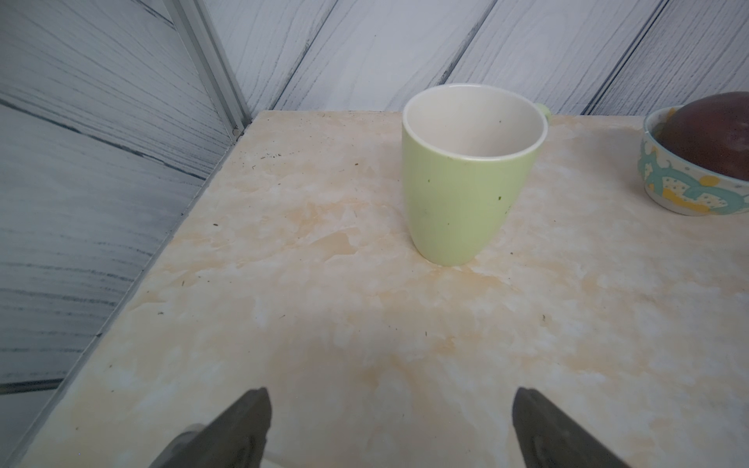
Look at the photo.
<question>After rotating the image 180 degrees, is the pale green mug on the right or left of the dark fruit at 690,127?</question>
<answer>right</answer>
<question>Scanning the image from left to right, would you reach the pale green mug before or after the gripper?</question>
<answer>after</answer>
